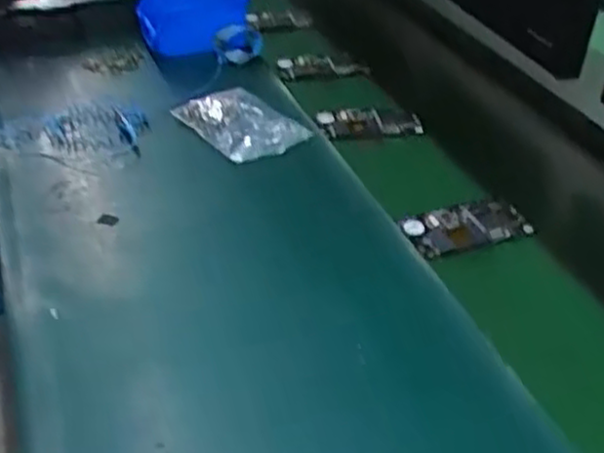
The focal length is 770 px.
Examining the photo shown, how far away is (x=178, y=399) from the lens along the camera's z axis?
64.8 centimetres

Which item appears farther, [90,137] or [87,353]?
[90,137]

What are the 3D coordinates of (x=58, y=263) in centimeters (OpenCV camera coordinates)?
(-21.6, 3.2, 68.1)

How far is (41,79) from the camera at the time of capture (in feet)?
3.34

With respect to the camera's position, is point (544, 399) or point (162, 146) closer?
point (544, 399)

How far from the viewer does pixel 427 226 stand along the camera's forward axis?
2.473 ft

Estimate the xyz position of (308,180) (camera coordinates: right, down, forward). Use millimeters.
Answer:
(7, -47, 781)

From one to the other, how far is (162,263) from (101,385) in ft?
0.42

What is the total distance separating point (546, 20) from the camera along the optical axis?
1253 millimetres

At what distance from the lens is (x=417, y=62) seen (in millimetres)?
1302

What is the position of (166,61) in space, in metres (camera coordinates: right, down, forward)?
(-0.174, -0.212, 0.987)

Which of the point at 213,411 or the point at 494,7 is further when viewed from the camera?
the point at 494,7

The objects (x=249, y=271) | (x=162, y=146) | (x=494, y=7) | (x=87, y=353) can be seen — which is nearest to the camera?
(x=87, y=353)

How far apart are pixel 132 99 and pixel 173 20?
10.5 cm

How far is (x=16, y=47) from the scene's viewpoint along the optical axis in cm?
100.3

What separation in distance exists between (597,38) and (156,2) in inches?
20.61

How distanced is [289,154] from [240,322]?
0.728 ft

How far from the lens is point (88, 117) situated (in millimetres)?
876

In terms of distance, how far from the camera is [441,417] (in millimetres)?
622

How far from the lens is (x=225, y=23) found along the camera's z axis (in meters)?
0.95

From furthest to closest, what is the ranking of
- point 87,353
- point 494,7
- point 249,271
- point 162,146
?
point 494,7
point 162,146
point 249,271
point 87,353

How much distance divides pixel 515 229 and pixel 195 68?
472 millimetres

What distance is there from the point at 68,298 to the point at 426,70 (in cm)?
83.4
